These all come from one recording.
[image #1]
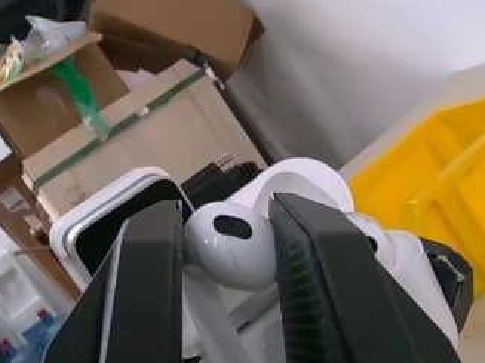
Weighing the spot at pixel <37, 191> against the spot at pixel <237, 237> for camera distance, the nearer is the spot at pixel <237, 237>.
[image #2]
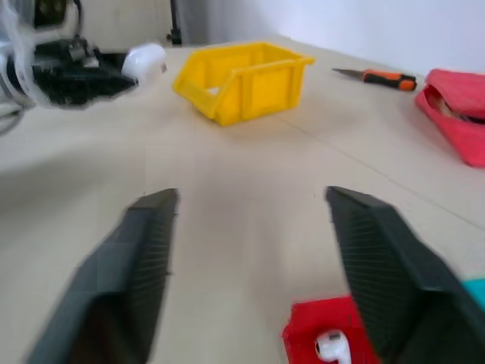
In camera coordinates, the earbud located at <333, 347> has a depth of 17.8 centimeters.
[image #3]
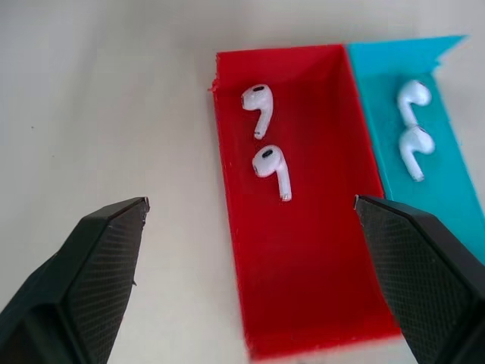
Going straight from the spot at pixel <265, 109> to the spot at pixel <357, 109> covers 5.6 centimeters.
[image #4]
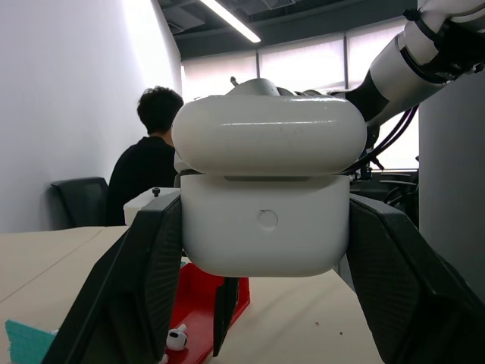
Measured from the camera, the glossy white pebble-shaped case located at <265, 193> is 8.4 centimeters away.
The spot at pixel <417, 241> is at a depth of 6.5 centimeters.
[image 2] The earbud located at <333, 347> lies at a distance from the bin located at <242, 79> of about 32.6 centimeters.
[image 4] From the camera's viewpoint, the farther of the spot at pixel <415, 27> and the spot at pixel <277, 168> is the spot at pixel <415, 27>.
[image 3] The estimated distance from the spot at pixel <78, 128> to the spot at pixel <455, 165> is 25.5 centimeters.
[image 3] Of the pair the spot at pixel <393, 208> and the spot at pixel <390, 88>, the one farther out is the spot at pixel <390, 88>.
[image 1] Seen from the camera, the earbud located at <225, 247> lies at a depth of 9.5 centimeters.
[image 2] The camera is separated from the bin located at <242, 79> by 39.8 centimeters.
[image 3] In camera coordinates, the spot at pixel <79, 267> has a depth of 6.1 centimeters.
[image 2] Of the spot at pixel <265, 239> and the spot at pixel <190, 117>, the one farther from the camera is the spot at pixel <190, 117>.
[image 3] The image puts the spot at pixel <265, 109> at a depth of 19.1 centimeters.
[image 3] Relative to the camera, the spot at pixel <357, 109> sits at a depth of 18.2 centimeters.
